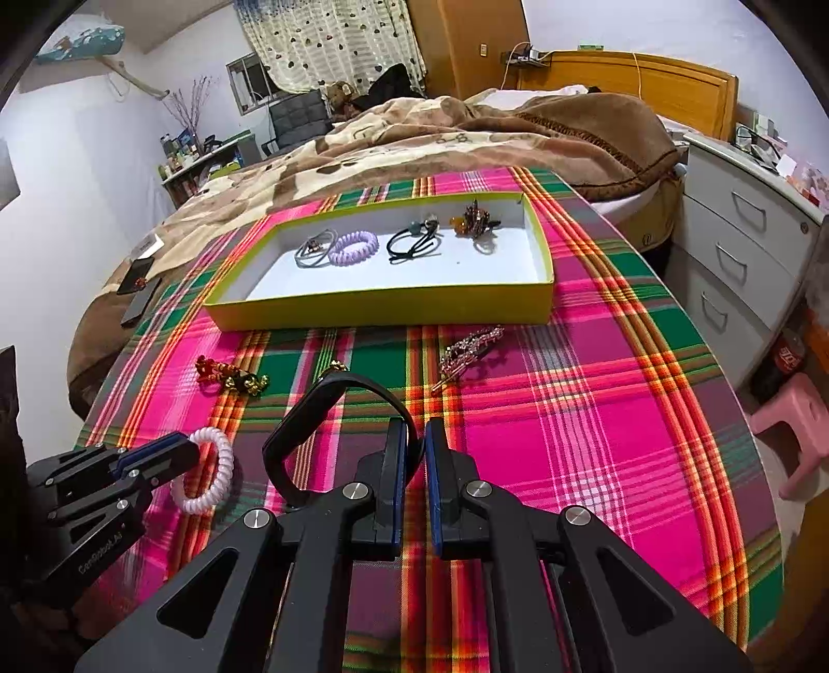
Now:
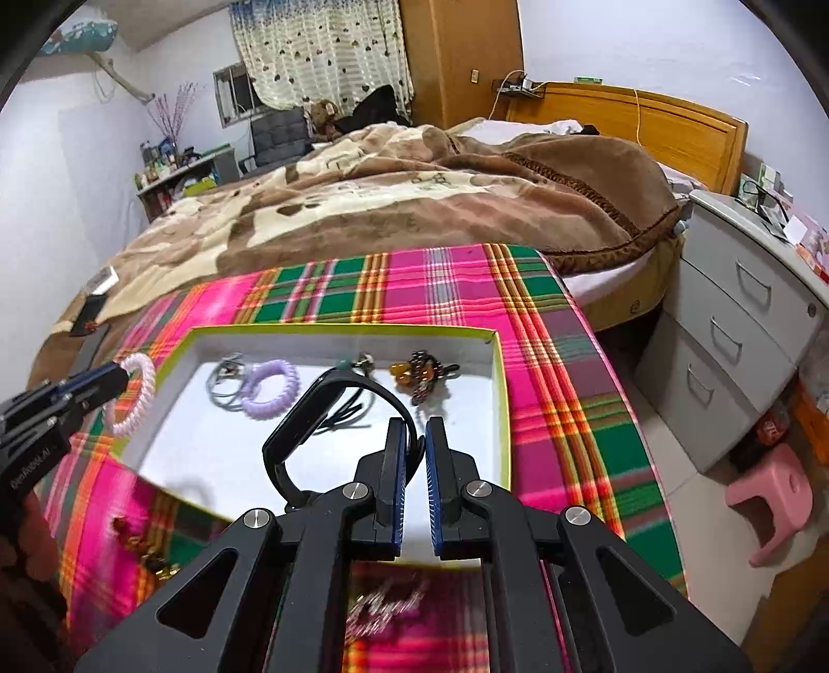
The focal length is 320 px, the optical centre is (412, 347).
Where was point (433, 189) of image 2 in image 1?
[457, 146]
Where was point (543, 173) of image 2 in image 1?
[554, 128]
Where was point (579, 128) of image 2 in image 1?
[585, 91]
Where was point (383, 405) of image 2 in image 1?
[448, 243]
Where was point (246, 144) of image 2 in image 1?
[267, 129]
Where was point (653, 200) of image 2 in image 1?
[652, 142]
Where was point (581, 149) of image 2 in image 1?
[586, 105]
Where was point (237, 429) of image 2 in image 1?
[327, 276]
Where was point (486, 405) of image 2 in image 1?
[524, 240]
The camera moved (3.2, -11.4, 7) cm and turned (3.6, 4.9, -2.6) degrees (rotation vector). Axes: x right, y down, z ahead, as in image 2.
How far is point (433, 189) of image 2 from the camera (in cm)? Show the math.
In image 1: (457, 146)
Lens distortion: too large to triangulate
Depth ≈ 74.3 cm
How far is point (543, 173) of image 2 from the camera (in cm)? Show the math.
In image 1: (554, 128)
Lens distortion: too large to triangulate
Depth ≈ 70.5 cm
